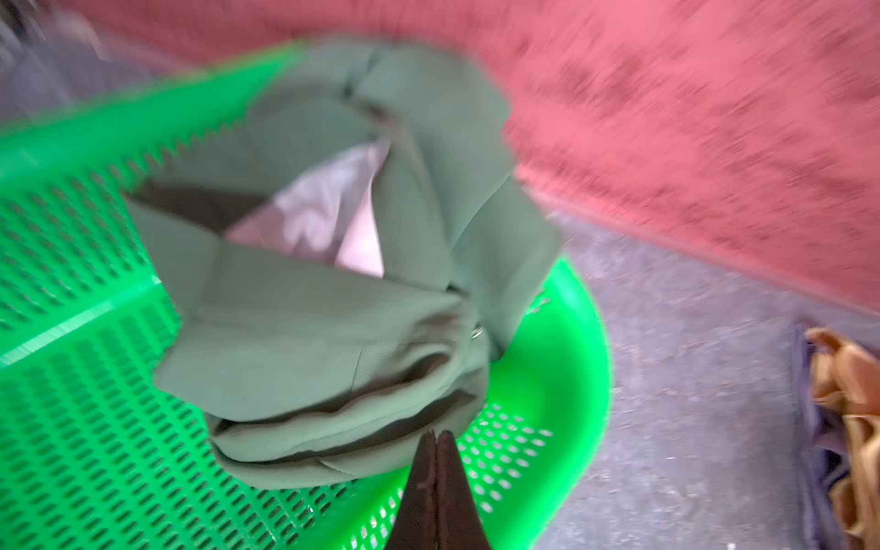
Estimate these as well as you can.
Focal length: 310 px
Q1. Width across the cloth at column 325, row 361, please. (Unit: centimetres) Leave out the unit.
A1. 21.3

